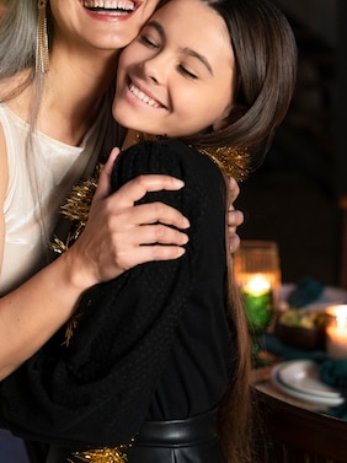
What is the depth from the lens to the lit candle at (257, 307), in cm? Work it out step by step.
Edge pixels: (255, 274), (260, 334)
Physical size parallel to the image plane ≈ 14.0 cm
Apparent size = √((260 - 255)² + (334 - 274)²) = 60 px
Focal length ≈ 1050 px
Distance from the camera = focal length · physical size / apparent size = 1050 · 14.0 / 60 = 245.0 cm
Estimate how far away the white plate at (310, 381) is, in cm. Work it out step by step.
Edge pixels: (271, 376), (341, 395)
Physical size parallel to the image plane ≈ 15.2 cm
Apparent size = √((341 - 271)² + (395 - 376)²) = 73 px
Distance from the camera = focal length · physical size / apparent size = 1050 · 15.2 / 73 = 218.6 cm
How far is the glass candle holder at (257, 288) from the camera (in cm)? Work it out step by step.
Edge pixels: (254, 241), (261, 333)
Physical size parallel to the image plane ≈ 22.1 cm
Apparent size = √((261 - 254)² + (333 - 241)²) = 92 px
Distance from the camera = focal length · physical size / apparent size = 1050 · 22.1 / 92 = 252.2 cm
